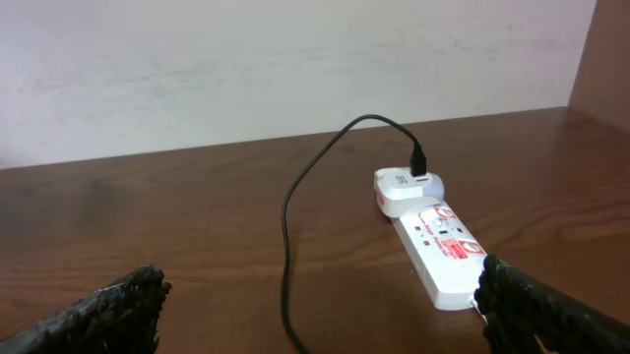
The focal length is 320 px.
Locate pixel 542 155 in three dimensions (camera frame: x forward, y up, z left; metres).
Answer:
(0.475, 0.030, -0.346)

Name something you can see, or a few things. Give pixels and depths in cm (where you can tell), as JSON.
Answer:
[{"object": "pale wall", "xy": [296, 69], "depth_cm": 56.5}, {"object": "white adapter", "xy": [406, 190], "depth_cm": 33.5}, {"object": "cable", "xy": [286, 247]}, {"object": "socket", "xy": [445, 250], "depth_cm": 29.2}]

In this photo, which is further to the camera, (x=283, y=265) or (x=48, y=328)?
(x=283, y=265)

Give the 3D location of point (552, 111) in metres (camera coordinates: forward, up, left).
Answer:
(0.617, 0.125, -0.470)

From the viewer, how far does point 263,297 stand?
29.6 cm

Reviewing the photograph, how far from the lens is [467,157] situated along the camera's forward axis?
19.24 inches

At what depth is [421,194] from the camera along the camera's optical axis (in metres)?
0.33

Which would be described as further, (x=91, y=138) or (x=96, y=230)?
(x=91, y=138)

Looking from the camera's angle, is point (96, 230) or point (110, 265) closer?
point (110, 265)

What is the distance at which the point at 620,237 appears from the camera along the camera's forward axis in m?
0.32

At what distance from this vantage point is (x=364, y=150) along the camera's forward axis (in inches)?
21.21

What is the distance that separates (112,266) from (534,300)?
39.7 cm

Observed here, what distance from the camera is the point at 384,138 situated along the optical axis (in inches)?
22.59

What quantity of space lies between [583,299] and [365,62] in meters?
0.45

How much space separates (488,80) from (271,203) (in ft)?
1.60

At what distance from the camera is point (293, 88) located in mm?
582

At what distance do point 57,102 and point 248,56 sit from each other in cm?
34.3

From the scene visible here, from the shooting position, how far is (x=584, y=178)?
0.42m
